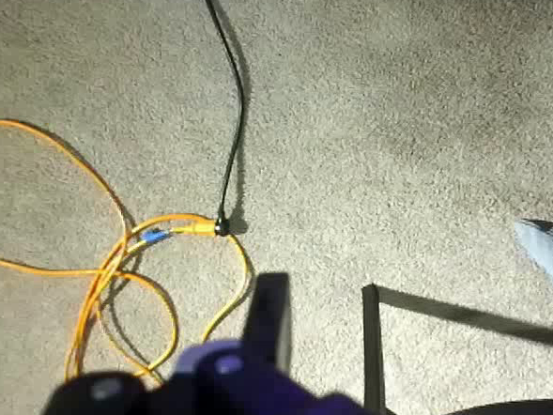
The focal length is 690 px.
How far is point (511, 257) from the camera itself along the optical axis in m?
1.31

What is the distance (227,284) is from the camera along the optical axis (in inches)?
54.52

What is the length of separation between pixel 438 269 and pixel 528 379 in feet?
0.99

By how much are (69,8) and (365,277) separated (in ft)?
2.46

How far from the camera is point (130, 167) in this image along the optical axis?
1368 millimetres

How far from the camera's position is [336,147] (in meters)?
1.31

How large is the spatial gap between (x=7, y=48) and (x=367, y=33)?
676 mm

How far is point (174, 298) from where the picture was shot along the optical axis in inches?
55.42

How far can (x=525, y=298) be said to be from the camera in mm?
1322

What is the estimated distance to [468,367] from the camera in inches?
53.59

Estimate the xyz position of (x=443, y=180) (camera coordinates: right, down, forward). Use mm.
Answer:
(320, -51, 1295)

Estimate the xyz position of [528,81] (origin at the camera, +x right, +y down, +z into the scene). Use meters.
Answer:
(0.465, -0.234, 1.241)

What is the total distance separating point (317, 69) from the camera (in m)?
1.30

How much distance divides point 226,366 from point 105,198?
4.308 ft

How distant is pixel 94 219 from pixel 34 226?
0.12 metres

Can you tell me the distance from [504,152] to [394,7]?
1.110 ft

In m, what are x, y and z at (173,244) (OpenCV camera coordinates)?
(-0.200, 0.074, 1.388)

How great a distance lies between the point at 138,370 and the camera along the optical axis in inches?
57.09
